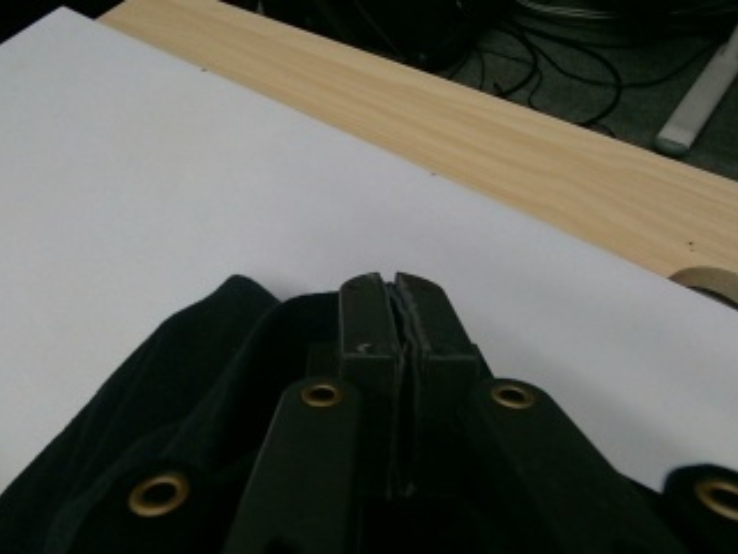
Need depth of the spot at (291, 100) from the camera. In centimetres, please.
around 36.5 cm
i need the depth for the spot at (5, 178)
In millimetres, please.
around 318 mm
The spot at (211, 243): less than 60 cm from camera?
yes
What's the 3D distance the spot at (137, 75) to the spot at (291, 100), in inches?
around 4.7 in
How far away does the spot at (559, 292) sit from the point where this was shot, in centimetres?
around 23.2 cm
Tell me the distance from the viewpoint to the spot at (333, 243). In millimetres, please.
around 260 mm
